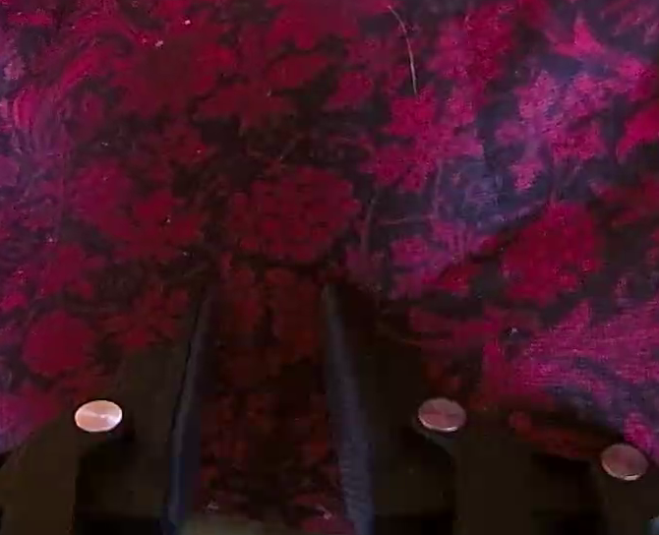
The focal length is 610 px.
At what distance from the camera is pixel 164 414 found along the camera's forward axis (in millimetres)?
84

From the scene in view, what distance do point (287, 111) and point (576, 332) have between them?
7.4 centimetres

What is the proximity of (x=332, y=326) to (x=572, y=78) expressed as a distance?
0.064 meters

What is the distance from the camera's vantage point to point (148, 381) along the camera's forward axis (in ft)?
0.297

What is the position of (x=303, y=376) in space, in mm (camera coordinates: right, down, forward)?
(-5, 21, 116)

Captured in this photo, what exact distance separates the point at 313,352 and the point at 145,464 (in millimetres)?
47

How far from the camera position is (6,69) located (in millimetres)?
151

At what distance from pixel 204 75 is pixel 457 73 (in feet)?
0.194

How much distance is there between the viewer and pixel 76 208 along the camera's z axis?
13.8 centimetres

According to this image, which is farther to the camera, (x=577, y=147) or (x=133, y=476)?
(x=577, y=147)

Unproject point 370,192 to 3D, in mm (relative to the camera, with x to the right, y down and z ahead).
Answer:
(8, -14, 117)

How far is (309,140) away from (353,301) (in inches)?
1.39

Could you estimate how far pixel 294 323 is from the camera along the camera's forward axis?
11.8cm

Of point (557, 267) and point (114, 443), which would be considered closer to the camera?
point (114, 443)

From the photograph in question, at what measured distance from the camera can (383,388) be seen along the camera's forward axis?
9.0cm

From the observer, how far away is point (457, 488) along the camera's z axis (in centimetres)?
7.1

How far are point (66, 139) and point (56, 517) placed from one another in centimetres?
10.7

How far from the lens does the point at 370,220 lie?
0.384 feet

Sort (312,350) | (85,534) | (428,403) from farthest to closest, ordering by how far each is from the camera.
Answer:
(312,350) > (428,403) > (85,534)

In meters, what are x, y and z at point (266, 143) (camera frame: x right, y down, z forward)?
(-0.013, -0.026, 0.126)

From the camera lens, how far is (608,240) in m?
0.102

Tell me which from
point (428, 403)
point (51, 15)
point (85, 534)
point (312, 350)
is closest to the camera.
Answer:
point (85, 534)

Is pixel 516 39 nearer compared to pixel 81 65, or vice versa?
pixel 516 39
